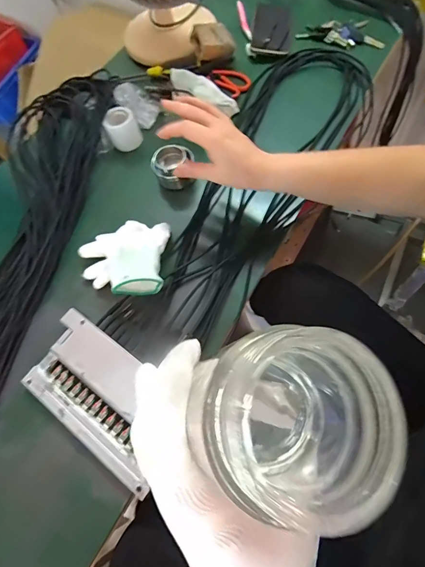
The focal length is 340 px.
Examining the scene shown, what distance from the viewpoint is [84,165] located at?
1.838 feet

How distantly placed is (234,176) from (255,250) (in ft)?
0.427

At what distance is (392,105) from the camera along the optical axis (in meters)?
0.768

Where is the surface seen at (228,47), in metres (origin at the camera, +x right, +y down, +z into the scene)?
(0.030, -0.442, 0.609)

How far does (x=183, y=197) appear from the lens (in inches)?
21.47

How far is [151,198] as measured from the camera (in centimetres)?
63.5

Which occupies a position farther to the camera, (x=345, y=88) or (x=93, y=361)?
(x=345, y=88)

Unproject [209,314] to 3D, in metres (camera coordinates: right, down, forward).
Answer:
(-0.002, 0.041, 0.463)

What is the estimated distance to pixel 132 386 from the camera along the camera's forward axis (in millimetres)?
408

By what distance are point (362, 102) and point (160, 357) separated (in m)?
0.523

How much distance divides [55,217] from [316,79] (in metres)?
0.507

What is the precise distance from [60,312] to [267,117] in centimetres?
45.6

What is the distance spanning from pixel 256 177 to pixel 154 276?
174 mm

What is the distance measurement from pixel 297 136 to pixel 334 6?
0.366 metres

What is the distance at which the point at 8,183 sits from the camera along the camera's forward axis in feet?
1.996

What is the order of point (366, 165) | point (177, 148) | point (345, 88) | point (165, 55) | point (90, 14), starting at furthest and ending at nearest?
point (90, 14)
point (165, 55)
point (345, 88)
point (177, 148)
point (366, 165)

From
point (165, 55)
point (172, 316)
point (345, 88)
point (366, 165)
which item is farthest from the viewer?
point (165, 55)

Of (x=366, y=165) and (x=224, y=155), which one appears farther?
(x=224, y=155)

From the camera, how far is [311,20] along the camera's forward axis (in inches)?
27.68

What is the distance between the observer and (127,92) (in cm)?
61.0

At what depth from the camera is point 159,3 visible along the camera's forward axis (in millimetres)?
529

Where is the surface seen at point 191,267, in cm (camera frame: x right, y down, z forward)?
(-2.7, -2.3, 46.7)

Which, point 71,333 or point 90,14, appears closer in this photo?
point 71,333
